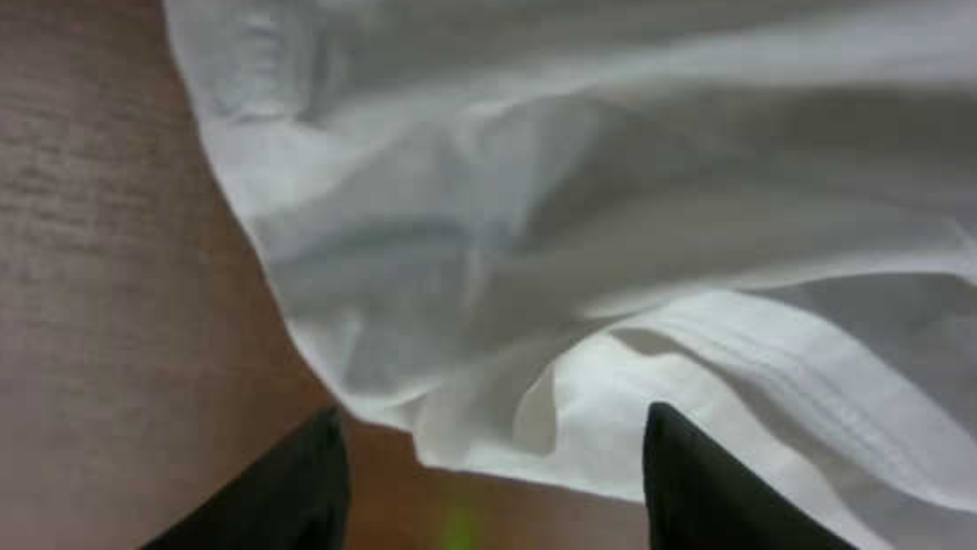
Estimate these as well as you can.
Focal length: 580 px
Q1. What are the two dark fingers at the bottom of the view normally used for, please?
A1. Gripping and picking up objects.

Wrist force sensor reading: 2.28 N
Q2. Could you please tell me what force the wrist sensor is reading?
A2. The wrist force sensor reads 2.28 N.

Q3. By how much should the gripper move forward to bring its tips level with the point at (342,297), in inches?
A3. around 1.7 inches

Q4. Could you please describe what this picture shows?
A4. A crumpled piece of white or light grey fabric lies on a brown wooden-looking surface, with two dark gripper fingertips at the bottom edge of the view.

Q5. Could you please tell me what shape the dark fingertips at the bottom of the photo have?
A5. They taper to blunt, rounded tips.

